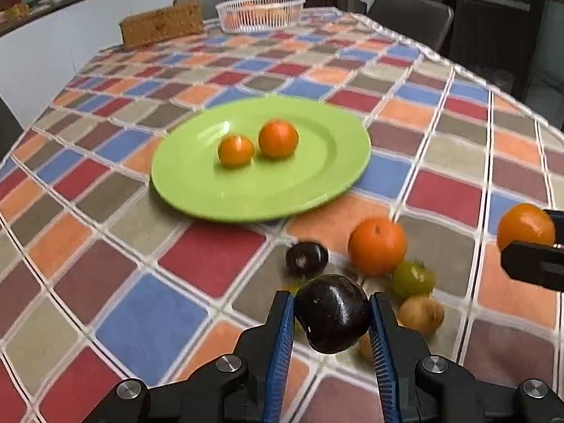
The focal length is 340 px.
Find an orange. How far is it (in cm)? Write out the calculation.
Position in the image: (376, 245)
Edges: (356, 268), (396, 223)
Apparent size = √((396 − 356)² + (268 − 223)²) = 60 px
True size ≈ 4.0 cm
Distance = focal length × true size ÷ apparent size = 340 × 4.0 ÷ 60 = 22.7 cm
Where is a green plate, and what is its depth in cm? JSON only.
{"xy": [333, 151], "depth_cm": 32.7}
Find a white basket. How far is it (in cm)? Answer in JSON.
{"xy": [266, 13], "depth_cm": 78.2}
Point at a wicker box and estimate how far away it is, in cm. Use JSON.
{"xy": [181, 20], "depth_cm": 78.2}
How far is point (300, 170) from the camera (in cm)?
31.2
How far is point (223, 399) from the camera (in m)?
0.069
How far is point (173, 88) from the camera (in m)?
0.491
